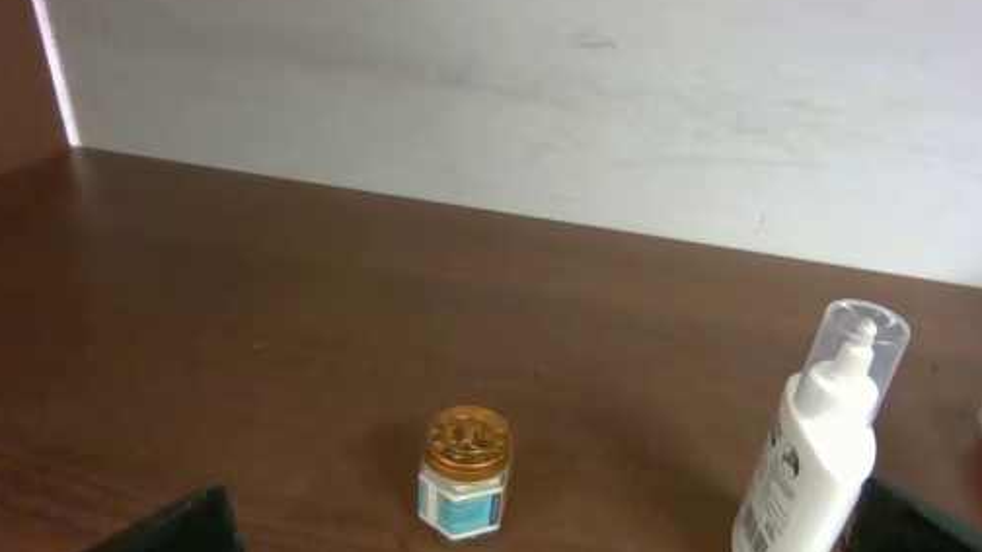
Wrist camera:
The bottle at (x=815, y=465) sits 17 centimetres from the gripper's fingertips.
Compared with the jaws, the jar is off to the left.
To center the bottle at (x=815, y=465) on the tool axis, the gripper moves 10 centimetres right and 9 centimetres down.
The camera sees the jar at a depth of 28 centimetres.
